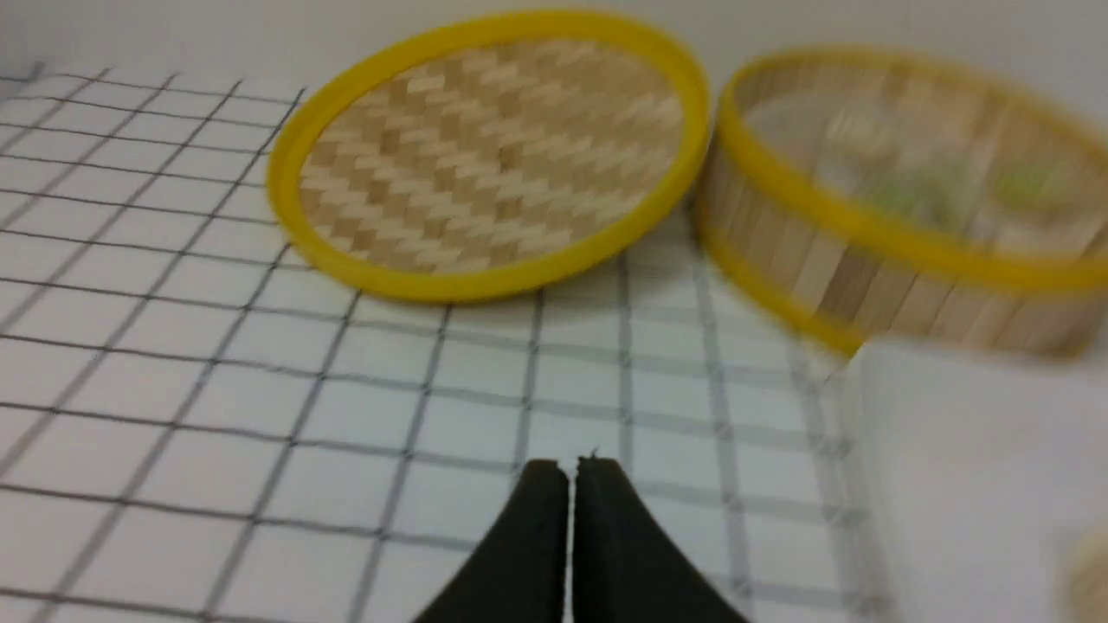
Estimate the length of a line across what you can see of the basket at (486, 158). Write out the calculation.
True size ≈ 25.2 cm
Edge pixels: (275, 212), (709, 101)
Size in pixels = √((709 − 275)² + (212 − 101)²) = 448 px
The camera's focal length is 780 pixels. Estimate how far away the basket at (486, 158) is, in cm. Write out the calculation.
Distance from the camera = focal length × true size ÷ size in pixels = 780 × 25.2 ÷ 448 = 43.9 cm
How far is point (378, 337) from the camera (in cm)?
38.0
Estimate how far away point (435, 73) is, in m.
0.522
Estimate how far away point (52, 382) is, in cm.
32.4
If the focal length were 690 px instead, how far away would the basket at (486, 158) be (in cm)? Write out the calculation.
Distance from the camera = focal length × true size ÷ size in pixels = 690 × 25.2 ÷ 448 = 38.8 cm
